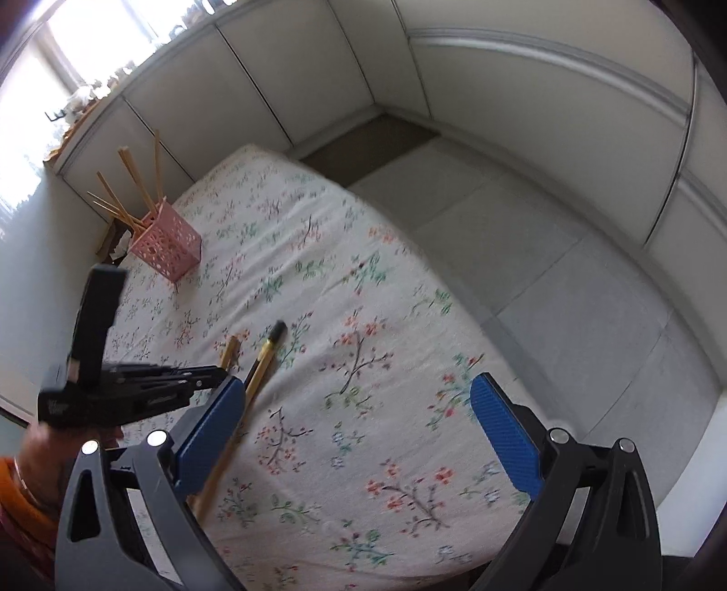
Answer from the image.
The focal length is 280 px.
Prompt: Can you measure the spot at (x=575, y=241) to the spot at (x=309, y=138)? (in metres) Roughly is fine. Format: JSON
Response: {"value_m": 1.02}

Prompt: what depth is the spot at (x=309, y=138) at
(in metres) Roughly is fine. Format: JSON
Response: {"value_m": 1.00}

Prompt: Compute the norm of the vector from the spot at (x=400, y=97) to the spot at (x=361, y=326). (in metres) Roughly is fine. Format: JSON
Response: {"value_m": 0.97}

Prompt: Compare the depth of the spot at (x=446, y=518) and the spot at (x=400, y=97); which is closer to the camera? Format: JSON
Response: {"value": "spot at (x=446, y=518)"}

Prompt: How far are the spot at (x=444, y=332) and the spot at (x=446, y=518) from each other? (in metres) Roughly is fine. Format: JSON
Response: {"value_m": 0.13}

